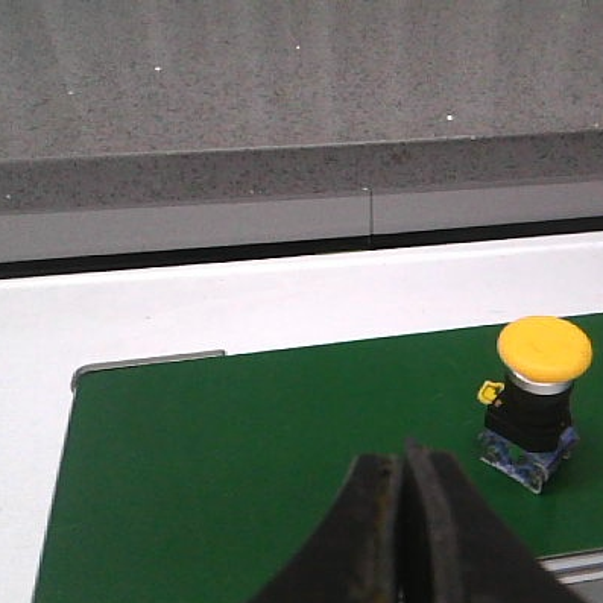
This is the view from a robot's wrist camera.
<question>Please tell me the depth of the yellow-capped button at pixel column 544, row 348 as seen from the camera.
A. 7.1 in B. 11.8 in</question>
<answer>B</answer>
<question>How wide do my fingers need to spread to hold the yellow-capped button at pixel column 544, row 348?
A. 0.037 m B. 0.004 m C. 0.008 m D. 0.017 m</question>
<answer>A</answer>
